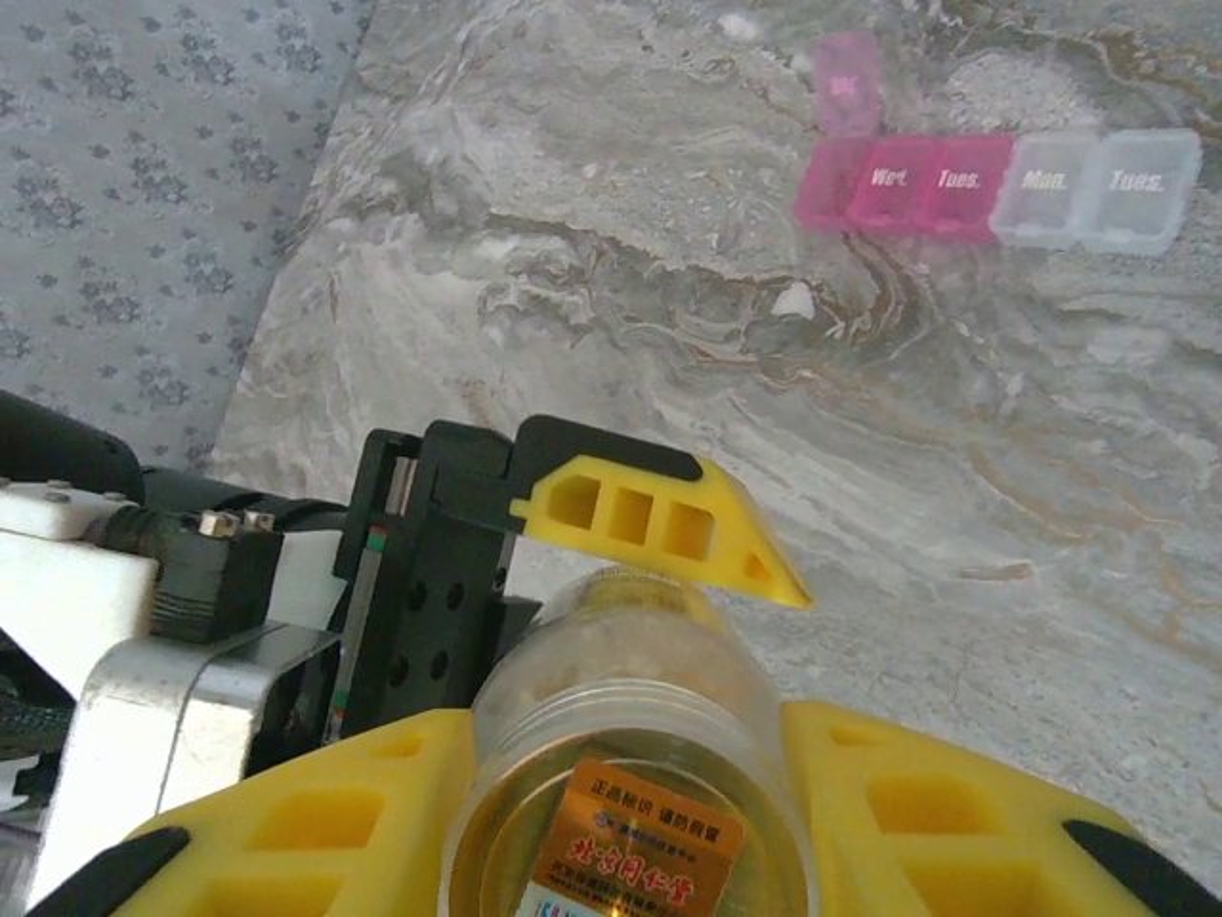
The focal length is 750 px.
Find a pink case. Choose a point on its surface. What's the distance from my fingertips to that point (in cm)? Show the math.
Where the fingertips would meet: at (622, 741), depth ≈ 9.3 cm
Pink case: at (846, 56), depth ≈ 30.7 cm
Forward = object depth − fingertip depth = 30.7 − 9.3 = 21.4 cm
Right of the fingertips ≈ 9.6 cm
Down from the fingertips ≈ -20.3 cm
Distance = √(forward² + right² + down²) = √(21.4² + 9.6² + (-20.3)²) = 31.0 cm
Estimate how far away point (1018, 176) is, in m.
0.276
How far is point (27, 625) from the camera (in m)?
0.104
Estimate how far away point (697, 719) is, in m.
0.074
